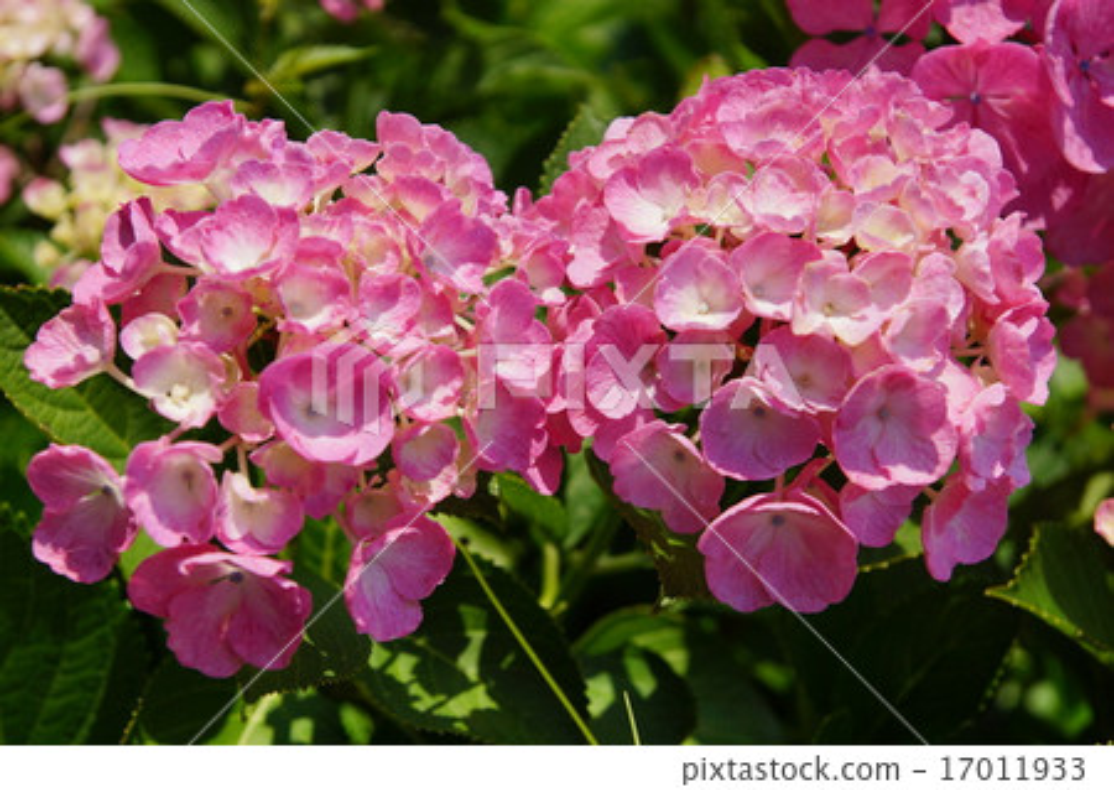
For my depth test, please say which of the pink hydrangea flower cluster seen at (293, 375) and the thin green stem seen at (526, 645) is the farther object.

The thin green stem is further away.

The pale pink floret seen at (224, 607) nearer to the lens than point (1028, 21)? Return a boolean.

true

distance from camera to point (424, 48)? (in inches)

Maybe 36.0 inches.

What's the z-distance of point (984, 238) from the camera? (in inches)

I'd say 22.7 inches.

